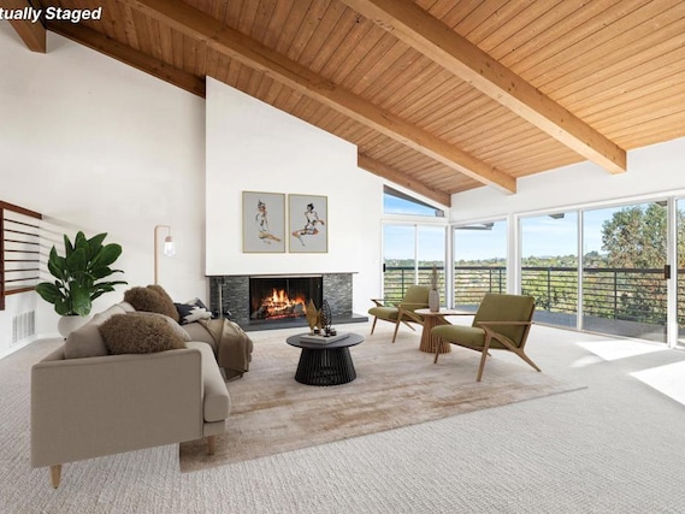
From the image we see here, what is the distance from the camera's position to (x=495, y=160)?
21.9ft

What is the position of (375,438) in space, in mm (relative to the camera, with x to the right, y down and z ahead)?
(202, 1125, 2535)

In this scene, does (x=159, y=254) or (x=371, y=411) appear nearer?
(x=371, y=411)

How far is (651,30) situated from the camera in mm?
3482

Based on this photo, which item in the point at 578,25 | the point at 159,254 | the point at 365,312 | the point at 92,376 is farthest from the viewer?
the point at 365,312

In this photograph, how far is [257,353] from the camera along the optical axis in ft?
15.8

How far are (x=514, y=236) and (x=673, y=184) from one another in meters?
2.59

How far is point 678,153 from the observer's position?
4961 mm

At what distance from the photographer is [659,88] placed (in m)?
4.19

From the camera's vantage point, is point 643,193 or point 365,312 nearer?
point 643,193

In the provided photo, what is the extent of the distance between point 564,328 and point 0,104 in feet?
29.1

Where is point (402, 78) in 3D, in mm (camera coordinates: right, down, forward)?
(750, -2215, 5086)

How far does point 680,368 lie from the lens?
413 cm

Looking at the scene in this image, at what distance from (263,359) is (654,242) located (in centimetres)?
524

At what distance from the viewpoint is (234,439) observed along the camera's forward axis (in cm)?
251

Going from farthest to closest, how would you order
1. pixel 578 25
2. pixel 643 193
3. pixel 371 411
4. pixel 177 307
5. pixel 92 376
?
pixel 643 193
pixel 177 307
pixel 578 25
pixel 371 411
pixel 92 376

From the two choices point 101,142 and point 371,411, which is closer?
point 371,411

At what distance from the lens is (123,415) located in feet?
6.85

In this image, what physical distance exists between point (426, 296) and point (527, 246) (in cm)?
273

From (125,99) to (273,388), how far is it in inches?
203

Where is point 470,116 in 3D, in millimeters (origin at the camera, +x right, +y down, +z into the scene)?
(1738, -1916, 5556)

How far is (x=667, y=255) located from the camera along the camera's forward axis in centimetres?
520

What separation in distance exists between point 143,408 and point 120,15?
536cm
